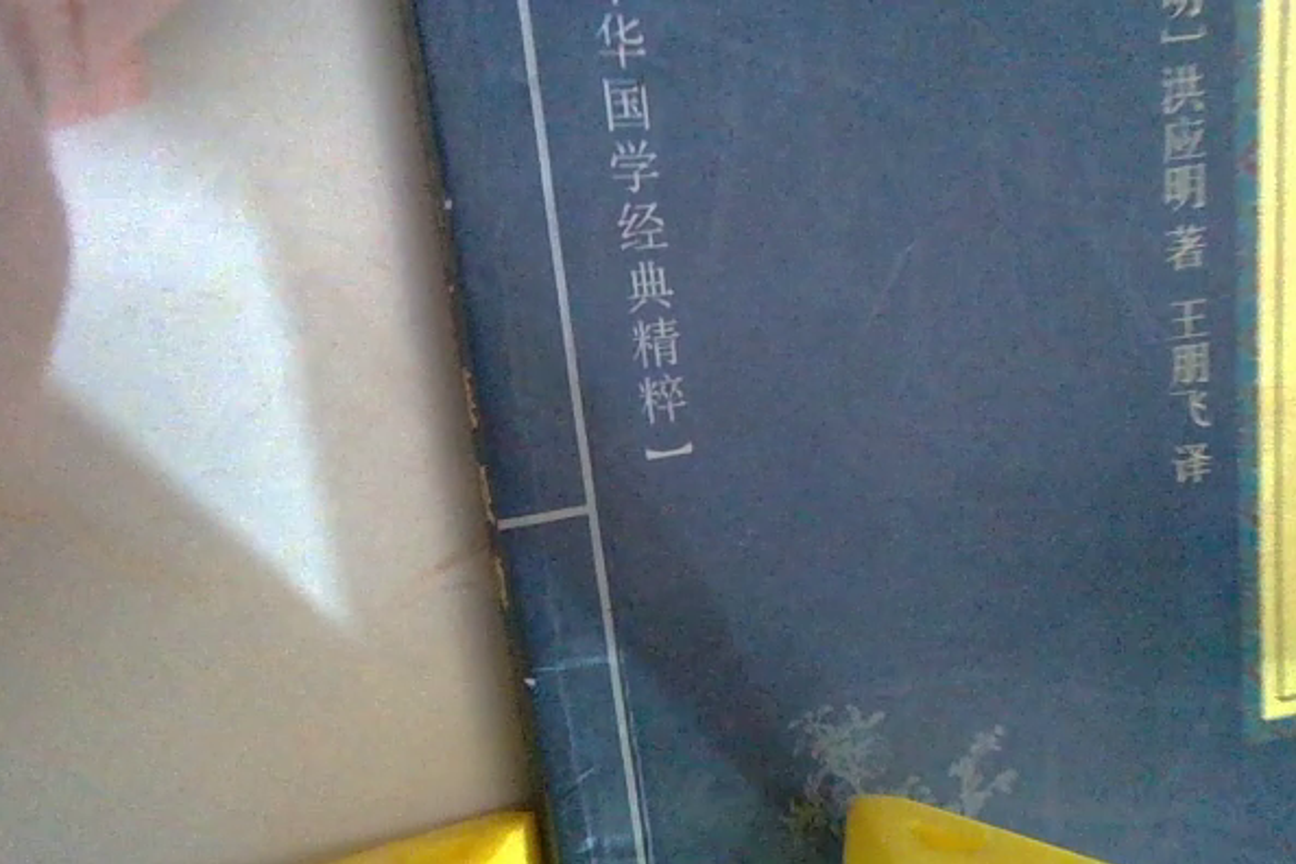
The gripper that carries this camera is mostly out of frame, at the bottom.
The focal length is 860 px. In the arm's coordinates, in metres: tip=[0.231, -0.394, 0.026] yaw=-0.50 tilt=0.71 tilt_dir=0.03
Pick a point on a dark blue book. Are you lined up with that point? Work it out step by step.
Dark blue book: pixel (891, 437)
Where the gripper would land if lowered vertically: (687, 841)
Gap right in the image ≈ 0.019 m
Gap up in the image ≈ 0.043 m
Image right, in the arm's axes = (cos(yaw), sin(yaw)) = (cos(-0.50), sin(-0.50)) = (0.878, -0.479)
Image up, in the arm's axes = (-sin(yaw), cos(yaw)) = (0.479, 0.878)
Move = gap right × image right + gap up × image up = 0.019 × (0.878, -0.479) + 0.043 × (0.479, 0.878) = (0.037, 0.029) m
Goal = tip + move = (0.231, -0.394) + (0.037, 0.029) = (0.268, -0.365) m
Length of the move = √(0.037² + 0.029²) = 0.047 m
Lined up (within 0.02 m)? 0.047 ≥ 0.02, so no
